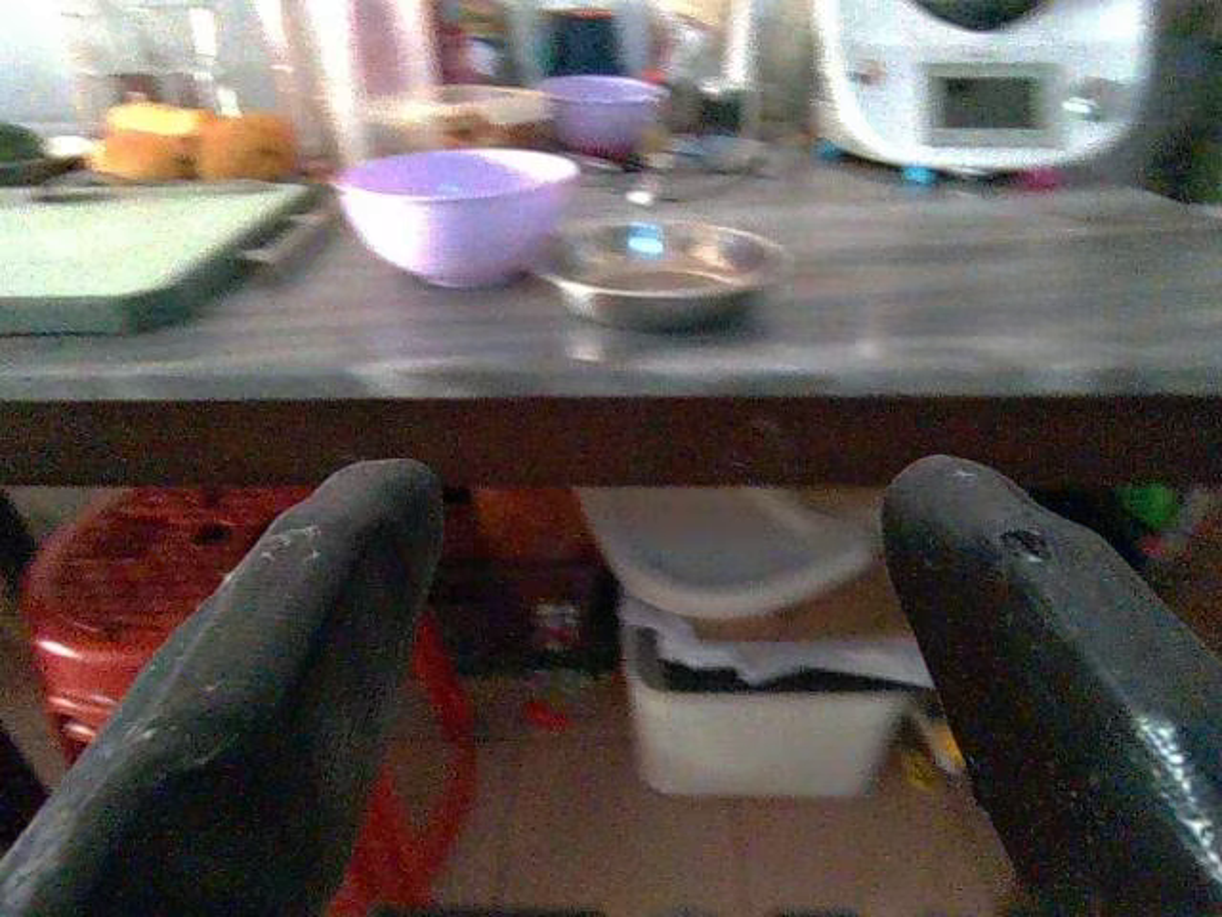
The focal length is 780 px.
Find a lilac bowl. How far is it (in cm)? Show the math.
Position in the image: (461, 218)
Edge pixels: (348, 217), (558, 217)
Apparent size = 558 - 348 = 210 px
True size ≈ 11.8 cm
Distance from the camera = focal length × true size / apparent size = 780 × 11.8 / 210 = 43.8 cm
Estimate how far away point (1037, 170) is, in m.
0.68
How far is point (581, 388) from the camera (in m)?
0.37
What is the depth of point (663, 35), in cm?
85.1
